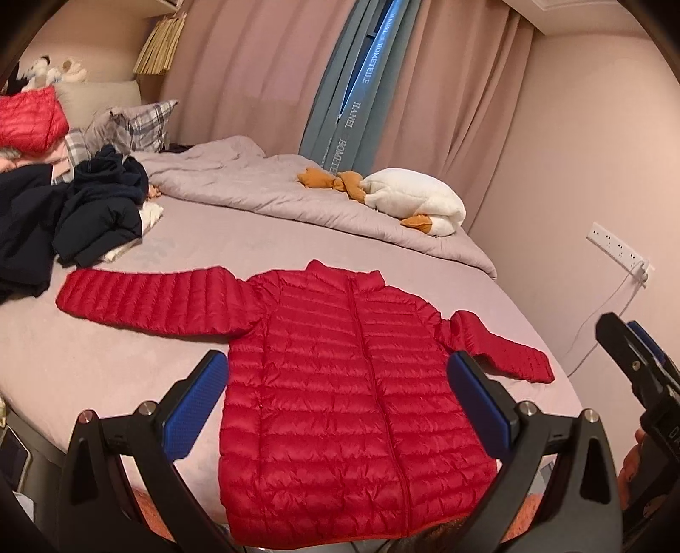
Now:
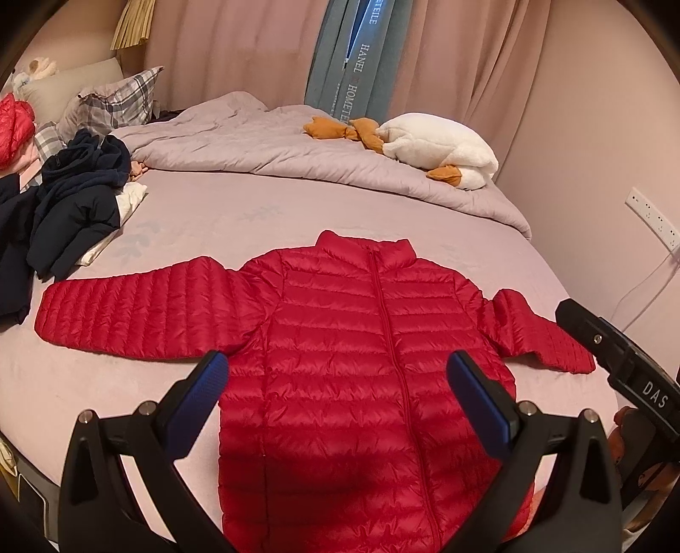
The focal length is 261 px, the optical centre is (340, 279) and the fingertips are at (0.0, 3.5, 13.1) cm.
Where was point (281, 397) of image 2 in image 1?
[276, 366]
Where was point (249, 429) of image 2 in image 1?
[250, 387]
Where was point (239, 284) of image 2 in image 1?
[246, 289]
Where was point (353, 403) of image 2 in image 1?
[331, 376]
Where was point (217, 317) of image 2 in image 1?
[230, 308]
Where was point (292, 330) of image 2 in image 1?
[285, 325]
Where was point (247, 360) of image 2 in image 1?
[251, 340]
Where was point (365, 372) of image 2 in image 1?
[341, 357]
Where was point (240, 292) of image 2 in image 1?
[248, 294]
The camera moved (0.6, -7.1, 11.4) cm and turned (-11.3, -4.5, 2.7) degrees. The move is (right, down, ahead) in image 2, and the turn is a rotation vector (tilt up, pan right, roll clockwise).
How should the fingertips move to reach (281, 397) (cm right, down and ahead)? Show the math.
Same point in image 1: (276, 366)
Lens distortion: small
Corrected for the turn = (276, 366) rotated by (11.3, 4.5, -2.7) degrees = (302, 313)
Disparity in y = 313 - 397 = -84 px
Pixels from centre = 313 - 279 = 34 px
Depth = (focal length * move down - pixels from centre * move ahead) / disparity = (261 * (-7.1) - 34 * 11.4) / (-84) = (-1853.1 - 387.6) / (-84) = -2240.7 / (-84) = 26.7 cm
Right of the camera: about -6.6 cm
Down from the camera: about 13.3 cm
Offset = (right, down, depth) - fingertips = (-6.6, 13.3, 26.7) - (0.0, 3.5, 13.1) = (-6.6, 9.8, 13.6) cm
Between the fingers? no
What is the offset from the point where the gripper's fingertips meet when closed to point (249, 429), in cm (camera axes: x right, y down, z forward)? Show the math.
Same point in image 1: (250, 387)
Lens distortion: too large to triangulate
Depth by eye: about 22.7 cm
Right of the camera: about -9.5 cm
Down from the camera: about 15.6 cm
Offset = (right, down, depth) - fingertips = (-9.5, 15.6, 22.7) - (0.0, 3.5, 13.1) = (-9.5, 12.1, 9.6) cm
Between the fingers? no
